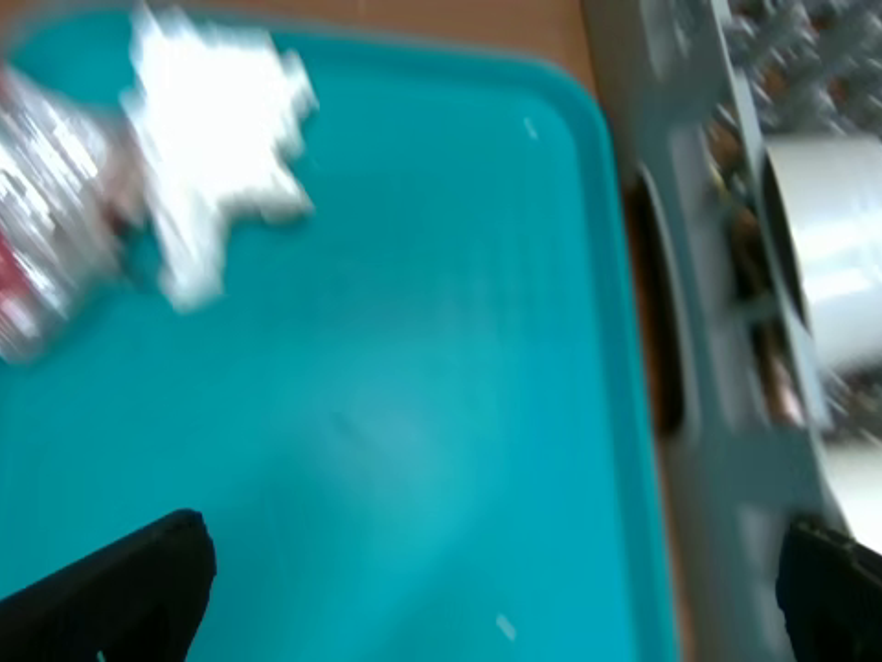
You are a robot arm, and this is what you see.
In the left-right direction, the white cup at 846,217 is displaced from the claw by 13.9 centimeters right.
The forward offset of the white cup at 846,217 from the gripper's fingertips along the gripper's axis is 16.3 centimeters.
In gripper coordinates, the vertical delta from the gripper's pointing axis to the white cup at 846,217 is 0.9 centimeters up.
